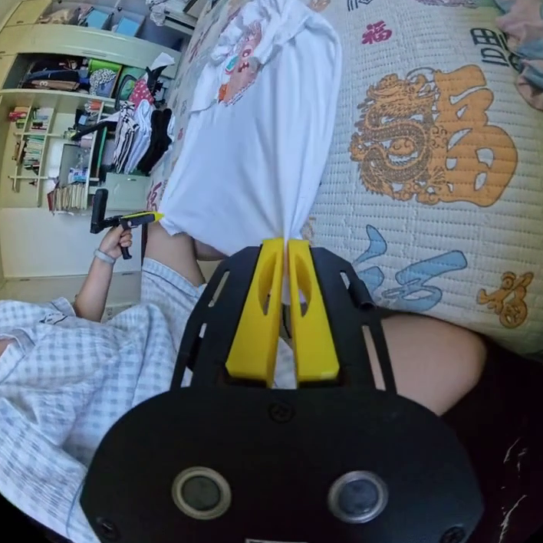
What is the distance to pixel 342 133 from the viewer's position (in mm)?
240

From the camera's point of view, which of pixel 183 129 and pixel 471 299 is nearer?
pixel 471 299

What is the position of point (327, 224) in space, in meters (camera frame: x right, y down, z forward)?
(0.075, -0.062, 0.276)

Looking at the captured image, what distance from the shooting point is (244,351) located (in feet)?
0.227

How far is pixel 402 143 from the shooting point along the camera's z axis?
0.187m

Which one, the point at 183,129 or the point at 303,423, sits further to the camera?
the point at 183,129

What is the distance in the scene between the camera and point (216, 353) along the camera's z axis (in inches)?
2.68

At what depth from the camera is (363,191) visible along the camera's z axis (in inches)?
9.14

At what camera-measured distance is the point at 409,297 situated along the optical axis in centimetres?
21.0

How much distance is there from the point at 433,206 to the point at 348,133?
0.145 m

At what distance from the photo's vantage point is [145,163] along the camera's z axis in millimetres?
792

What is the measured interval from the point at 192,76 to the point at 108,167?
201.5cm

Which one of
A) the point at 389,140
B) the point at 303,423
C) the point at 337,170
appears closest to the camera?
the point at 303,423

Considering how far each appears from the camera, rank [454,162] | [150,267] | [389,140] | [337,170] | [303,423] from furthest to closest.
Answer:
[150,267]
[337,170]
[389,140]
[454,162]
[303,423]

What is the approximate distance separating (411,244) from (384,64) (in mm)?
240

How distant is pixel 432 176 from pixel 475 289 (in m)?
0.126

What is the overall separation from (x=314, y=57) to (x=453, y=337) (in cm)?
42.3

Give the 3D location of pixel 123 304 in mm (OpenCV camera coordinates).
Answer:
(-1498, 368, 1914)

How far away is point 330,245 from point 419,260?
11.4 centimetres

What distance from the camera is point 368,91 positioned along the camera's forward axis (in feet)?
0.650

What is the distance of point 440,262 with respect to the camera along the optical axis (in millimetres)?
178

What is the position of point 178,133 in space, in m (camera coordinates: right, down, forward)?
(-0.359, -0.500, 0.662)

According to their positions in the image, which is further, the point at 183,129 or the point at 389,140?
the point at 183,129
